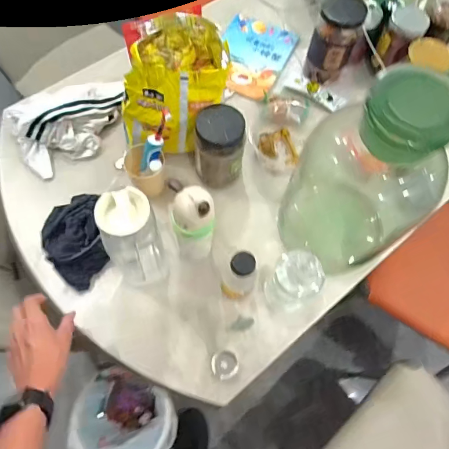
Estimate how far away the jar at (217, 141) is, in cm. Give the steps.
Opposite edges: (221, 103), (219, 188)
Real size ≈ 16.9 cm
Apparent size = sqrt((221 - 219)^2 + (188 - 103)^2) = 85 px
Focal length ≈ 380 px
Depth = focal length * real size / apparent size = 380 * 16.9 / 85 = 75.6 cm
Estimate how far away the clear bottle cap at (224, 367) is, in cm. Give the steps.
Opposite edges: (224, 349), (224, 380)
Real size ≈ 5.4 cm
Apparent size = 380 - 349 = 31 px
Depth = focal length * real size / apparent size = 380 * 5.4 / 31 = 66.2 cm
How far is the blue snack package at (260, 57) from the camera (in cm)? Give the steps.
Opposite edges: (269, 23), (234, 92)
Real size ≈ 19.6 cm
Apparent size = sqrt((269 - 234)^2 + (92 - 23)^2) = 77 px
Depth = focal length * real size / apparent size = 380 * 19.6 / 77 = 96.7 cm
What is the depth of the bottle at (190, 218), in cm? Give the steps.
Opposite edges: (193, 185), (193, 260)
Real size ≈ 13.1 cm
Apparent size = 260 - 185 = 75 px
Depth = focal length * real size / apparent size = 380 * 13.1 / 75 = 66.4 cm
